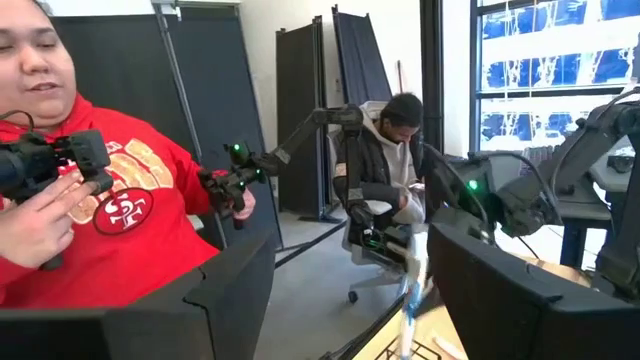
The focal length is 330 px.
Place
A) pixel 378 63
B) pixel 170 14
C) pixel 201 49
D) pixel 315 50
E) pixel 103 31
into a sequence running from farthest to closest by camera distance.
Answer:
pixel 378 63
pixel 315 50
pixel 201 49
pixel 170 14
pixel 103 31

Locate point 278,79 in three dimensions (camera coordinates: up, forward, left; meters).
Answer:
(0.984, 3.176, 0.475)

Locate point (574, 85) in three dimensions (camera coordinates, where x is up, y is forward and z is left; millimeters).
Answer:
(873, 2967, -2298)

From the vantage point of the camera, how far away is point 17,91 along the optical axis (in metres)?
0.471

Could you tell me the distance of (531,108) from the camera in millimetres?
3207

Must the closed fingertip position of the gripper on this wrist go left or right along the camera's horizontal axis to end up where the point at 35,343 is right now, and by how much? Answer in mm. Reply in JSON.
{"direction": "left", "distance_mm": 42}

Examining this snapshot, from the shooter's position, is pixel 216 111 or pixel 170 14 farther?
pixel 216 111

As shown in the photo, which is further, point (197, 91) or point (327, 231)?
point (327, 231)

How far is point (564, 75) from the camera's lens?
2984mm

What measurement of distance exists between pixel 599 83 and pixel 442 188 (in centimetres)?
340.2

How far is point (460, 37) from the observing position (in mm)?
3226

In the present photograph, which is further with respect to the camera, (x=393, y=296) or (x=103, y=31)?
(x=393, y=296)

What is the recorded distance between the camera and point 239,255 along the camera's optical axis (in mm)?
79

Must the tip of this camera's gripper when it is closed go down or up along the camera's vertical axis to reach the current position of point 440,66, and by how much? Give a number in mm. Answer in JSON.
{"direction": "up", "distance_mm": 249}

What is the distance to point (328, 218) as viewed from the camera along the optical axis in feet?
10.416

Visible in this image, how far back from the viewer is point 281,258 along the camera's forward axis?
2584 millimetres

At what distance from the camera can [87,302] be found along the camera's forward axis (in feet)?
1.564

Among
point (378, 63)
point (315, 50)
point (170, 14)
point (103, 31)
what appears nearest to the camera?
point (103, 31)

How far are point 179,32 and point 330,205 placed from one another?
81.44 inches

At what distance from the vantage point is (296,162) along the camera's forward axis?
10.378 ft

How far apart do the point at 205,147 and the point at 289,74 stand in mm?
1395

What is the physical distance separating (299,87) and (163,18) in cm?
143.4

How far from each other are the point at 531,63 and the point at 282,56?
2.409 metres

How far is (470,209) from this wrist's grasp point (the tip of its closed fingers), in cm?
39.6

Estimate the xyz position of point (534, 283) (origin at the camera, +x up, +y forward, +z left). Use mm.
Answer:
(-21, 65, -42)

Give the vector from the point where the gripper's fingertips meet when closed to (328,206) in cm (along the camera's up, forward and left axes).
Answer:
(-25.5, 318.7, -0.7)

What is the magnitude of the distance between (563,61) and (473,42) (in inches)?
32.11
